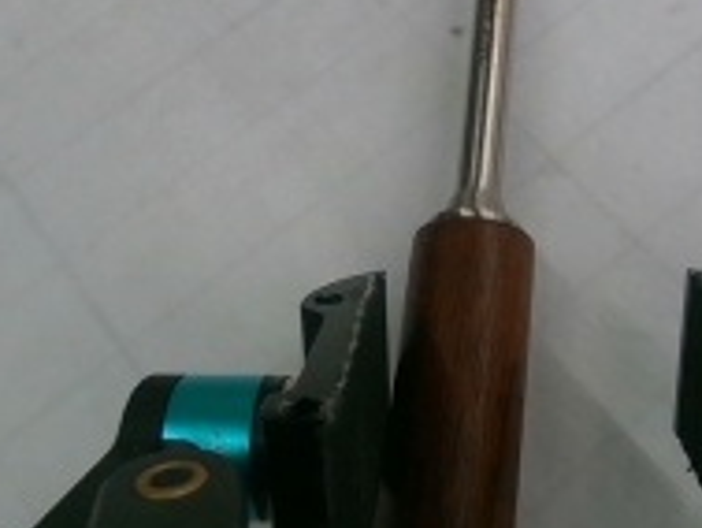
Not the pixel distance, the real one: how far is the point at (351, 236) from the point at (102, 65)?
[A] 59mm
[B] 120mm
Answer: [A] 59mm
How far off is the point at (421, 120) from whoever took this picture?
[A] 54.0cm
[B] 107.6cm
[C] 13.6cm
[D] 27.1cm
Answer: [C] 13.6cm
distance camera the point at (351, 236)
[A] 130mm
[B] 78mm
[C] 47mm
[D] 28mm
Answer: [A] 130mm
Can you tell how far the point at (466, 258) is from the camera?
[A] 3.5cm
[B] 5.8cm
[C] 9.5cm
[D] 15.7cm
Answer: [C] 9.5cm
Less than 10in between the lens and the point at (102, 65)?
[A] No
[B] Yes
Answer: [B] Yes
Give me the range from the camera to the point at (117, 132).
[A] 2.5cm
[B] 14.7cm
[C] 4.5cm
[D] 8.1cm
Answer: [B] 14.7cm
